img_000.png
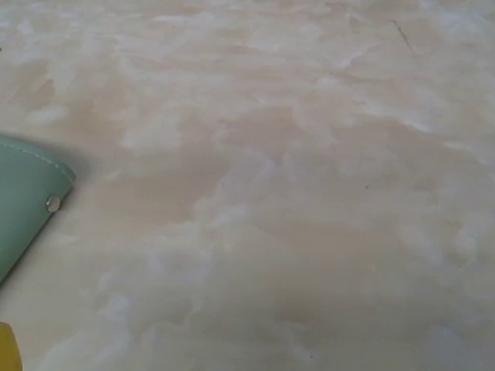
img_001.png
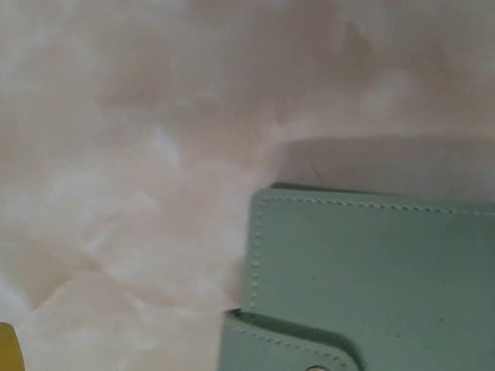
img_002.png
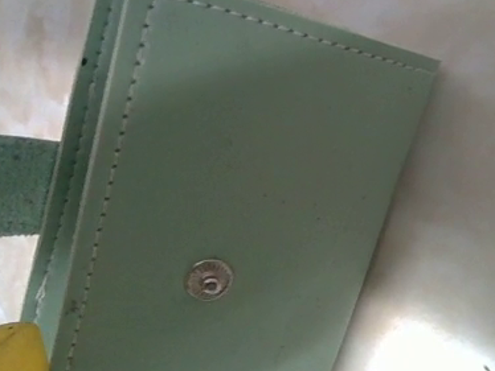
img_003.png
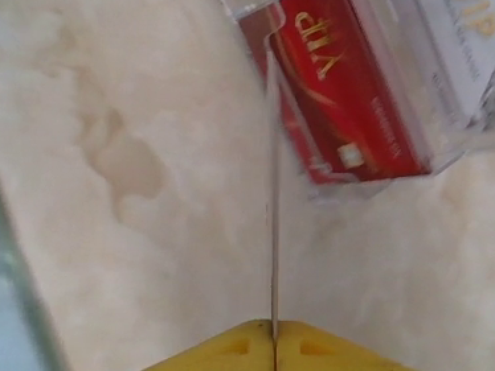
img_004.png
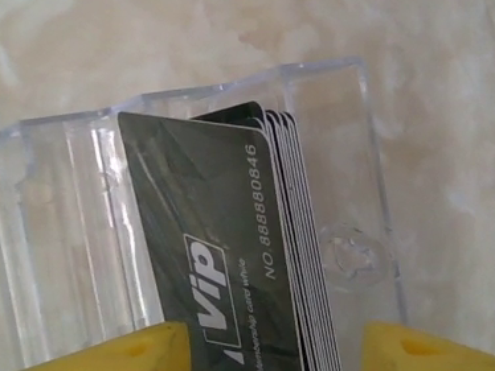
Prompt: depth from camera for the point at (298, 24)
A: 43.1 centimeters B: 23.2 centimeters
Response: B

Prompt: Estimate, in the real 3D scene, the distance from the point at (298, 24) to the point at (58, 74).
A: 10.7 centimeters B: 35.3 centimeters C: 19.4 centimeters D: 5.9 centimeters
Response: A

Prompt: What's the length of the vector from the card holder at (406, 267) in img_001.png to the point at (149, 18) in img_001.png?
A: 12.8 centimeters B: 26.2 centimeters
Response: A

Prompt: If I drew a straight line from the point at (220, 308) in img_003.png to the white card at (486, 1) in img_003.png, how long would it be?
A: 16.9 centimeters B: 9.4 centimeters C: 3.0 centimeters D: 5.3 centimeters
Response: A

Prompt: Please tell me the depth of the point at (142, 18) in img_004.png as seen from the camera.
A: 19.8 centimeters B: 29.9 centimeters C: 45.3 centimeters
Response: A

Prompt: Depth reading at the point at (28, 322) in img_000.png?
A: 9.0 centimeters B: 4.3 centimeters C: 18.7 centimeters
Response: C

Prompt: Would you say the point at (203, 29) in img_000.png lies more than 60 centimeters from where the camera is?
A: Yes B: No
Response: B

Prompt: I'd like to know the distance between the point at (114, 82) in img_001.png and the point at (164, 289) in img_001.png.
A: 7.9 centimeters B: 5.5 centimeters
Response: A

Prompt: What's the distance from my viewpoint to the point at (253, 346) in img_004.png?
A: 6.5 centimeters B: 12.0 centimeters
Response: B

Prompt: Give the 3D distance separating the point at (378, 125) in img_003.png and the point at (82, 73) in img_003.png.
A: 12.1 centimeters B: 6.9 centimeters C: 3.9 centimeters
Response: A

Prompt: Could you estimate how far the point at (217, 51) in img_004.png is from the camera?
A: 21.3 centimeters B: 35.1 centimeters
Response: A

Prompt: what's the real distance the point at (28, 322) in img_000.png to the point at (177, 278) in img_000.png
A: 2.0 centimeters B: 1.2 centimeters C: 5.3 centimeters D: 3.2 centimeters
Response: C

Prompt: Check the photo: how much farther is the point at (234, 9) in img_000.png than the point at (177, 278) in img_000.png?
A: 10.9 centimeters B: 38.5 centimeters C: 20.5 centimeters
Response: A

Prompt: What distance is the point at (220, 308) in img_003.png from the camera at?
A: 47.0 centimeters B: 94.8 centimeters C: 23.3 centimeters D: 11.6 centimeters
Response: C

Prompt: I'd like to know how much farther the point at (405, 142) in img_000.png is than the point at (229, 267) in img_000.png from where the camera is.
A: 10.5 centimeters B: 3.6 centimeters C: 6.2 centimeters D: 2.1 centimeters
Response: B

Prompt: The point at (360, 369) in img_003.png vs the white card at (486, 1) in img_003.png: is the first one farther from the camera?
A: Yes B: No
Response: B

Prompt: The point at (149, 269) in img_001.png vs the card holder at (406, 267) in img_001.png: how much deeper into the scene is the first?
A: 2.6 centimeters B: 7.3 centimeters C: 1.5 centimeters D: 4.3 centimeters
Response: D

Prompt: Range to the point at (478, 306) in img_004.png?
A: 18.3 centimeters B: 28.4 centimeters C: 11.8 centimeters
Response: B

